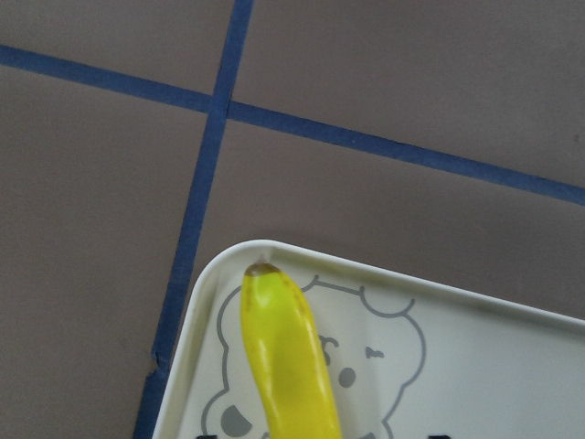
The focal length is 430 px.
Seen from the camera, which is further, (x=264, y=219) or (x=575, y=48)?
(x=575, y=48)

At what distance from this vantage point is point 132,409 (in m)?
0.210

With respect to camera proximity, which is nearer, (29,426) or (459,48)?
(29,426)

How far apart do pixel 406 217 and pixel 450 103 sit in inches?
2.73

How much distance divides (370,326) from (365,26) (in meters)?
0.163

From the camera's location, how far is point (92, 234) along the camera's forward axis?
21.2 centimetres

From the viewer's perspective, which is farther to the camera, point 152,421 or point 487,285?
point 487,285

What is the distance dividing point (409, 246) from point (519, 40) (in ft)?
0.451

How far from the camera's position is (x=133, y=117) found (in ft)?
0.712

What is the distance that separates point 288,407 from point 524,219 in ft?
0.546

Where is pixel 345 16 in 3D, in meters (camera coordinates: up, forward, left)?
(0.113, 0.233, -0.029)

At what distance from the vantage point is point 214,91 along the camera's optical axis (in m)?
0.223

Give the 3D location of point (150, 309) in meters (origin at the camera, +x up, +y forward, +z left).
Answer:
(-0.044, 0.214, 0.072)

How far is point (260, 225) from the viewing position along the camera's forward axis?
22.2cm

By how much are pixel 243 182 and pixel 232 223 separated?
0.022 metres

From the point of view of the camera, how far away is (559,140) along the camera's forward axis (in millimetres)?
246

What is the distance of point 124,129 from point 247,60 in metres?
0.073

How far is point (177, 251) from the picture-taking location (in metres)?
0.217

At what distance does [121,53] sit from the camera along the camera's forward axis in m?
0.218

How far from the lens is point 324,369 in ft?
0.632

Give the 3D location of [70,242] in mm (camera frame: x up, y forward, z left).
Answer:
(-10, 210, 110)
